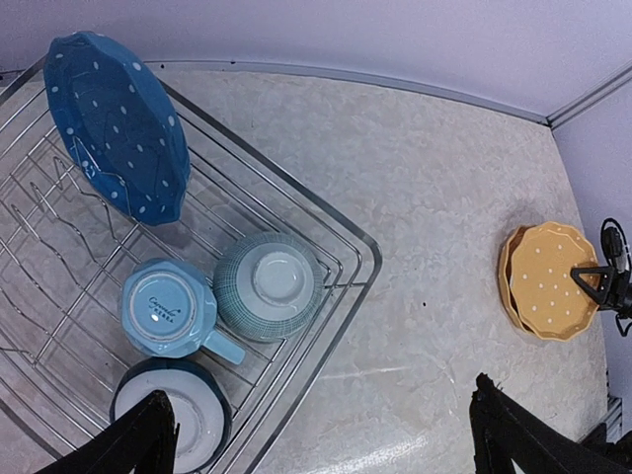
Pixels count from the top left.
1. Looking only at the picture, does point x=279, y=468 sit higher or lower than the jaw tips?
lower
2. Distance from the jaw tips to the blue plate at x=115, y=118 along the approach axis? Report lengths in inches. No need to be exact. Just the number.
8
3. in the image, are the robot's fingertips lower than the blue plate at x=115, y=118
yes
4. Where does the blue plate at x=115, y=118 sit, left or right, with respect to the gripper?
left
